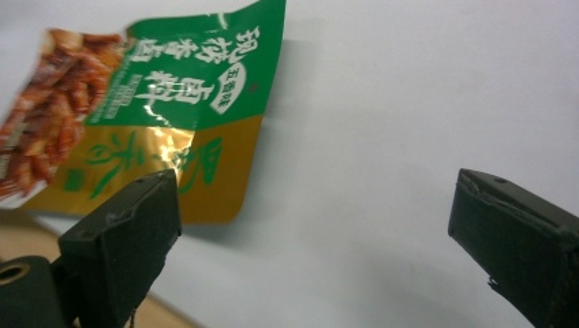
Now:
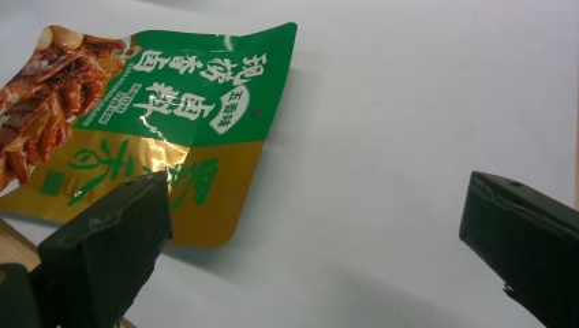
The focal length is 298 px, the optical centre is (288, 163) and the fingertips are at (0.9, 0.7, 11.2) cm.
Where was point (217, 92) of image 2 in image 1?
[215, 72]
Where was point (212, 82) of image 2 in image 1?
[209, 63]
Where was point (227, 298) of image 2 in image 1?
[241, 268]
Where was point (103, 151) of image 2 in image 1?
[114, 144]
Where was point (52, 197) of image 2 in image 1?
[75, 193]
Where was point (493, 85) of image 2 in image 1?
[500, 29]
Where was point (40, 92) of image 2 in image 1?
[51, 96]
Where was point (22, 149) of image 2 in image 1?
[43, 152]
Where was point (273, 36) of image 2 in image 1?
[264, 7]
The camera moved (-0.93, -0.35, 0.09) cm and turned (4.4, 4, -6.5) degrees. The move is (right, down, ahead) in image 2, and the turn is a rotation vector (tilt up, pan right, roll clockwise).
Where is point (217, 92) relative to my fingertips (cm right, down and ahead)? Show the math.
Match in image 1: (215, 72)
Lens distortion: small
With the camera's turn undone = (215, 72) rotated by (-4.4, -4, 6.5) degrees = (204, 86)
Disparity in x = 204 - 217 = -13 px
Pixels from centre = 204 - 288 = -84 px
Depth = (focal length × move right - pixels from centre × move ahead) / disparity = (298 × (-0.93) - (-84) × 0.09) / (-13) = (-277.14 - (-7.56)) / (-13) = -269.58 / (-13) = 20.7 cm
Right of the camera = (x - centre x) × depth / focal length = (217 - 288) × 20.7 / 298 = -4.9 cm
Down from the camera = (y - centre y) × depth / focal length = (92 - 163) × 20.7 / 298 = -4.9 cm
From the fingertips = (right, down, depth) - fingertips = (-4.9, -4.9, 20.7) - (0.9, 0.7, 11.2) = (-5.8, -5.6, 9.5) cm
Between the fingers? no
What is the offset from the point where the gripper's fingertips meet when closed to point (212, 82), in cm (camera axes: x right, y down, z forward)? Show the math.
Match in image 1: (209, 63)
Lens distortion: small
With the camera's turn undone = (209, 63) rotated by (-4.4, -4, 6.5) degrees = (199, 77)
Disparity in x = 199 - 212 = -13 px
Pixels from centre = 199 - 288 = -89 px
Depth = (focal length × move right - pixels from centre × move ahead) / disparity = (298 × (-0.93) - (-89) × 0.09) / (-13) = (-277.14 - (-8.01)) / (-13) = -269.13 / (-13) = 20.7 cm
Right of the camera = (x - centre x) × depth / focal length = (212 - 288) × 20.7 / 298 = -5.3 cm
Down from the camera = (y - centre y) × depth / focal length = (82 - 163) × 20.7 / 298 = -5.6 cm
From the fingertips = (right, down, depth) - fingertips = (-5.3, -5.6, 20.7) - (0.9, 0.7, 11.2) = (-6.2, -6.3, 9.5) cm
Between the fingers? no
